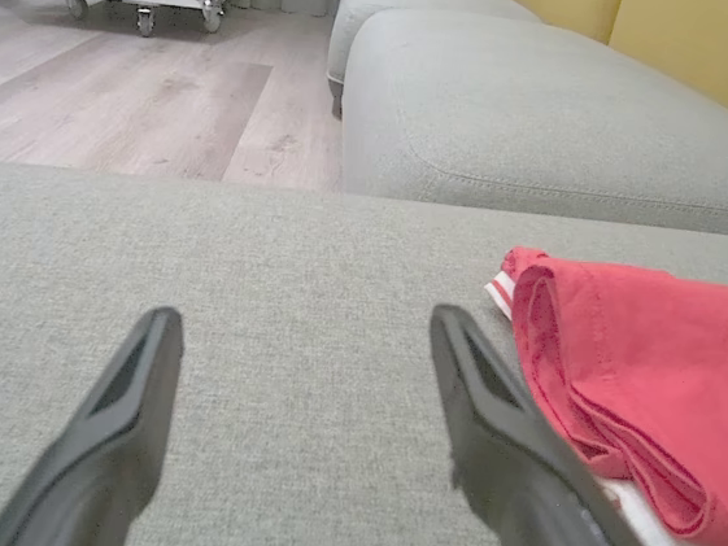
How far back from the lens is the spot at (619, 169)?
0.652 meters.
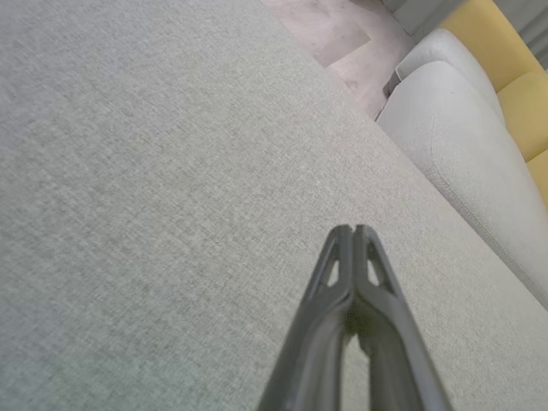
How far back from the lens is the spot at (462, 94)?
1.046 meters.
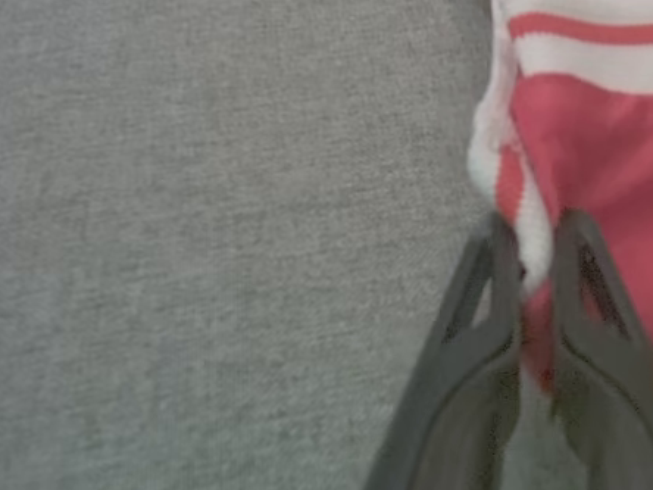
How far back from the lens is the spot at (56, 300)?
0.134 meters.
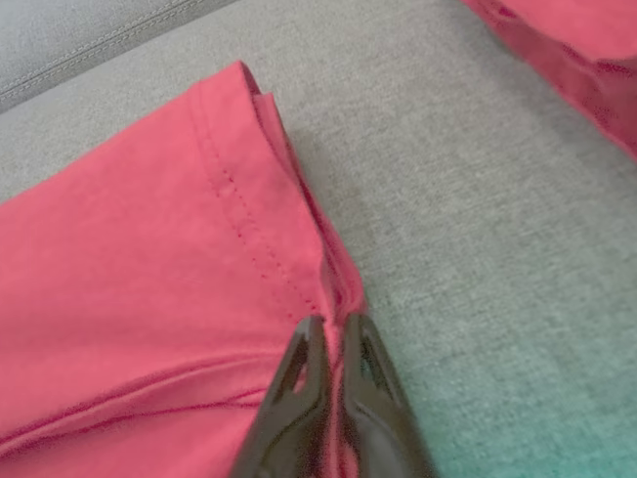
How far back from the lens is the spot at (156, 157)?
0.134 meters.
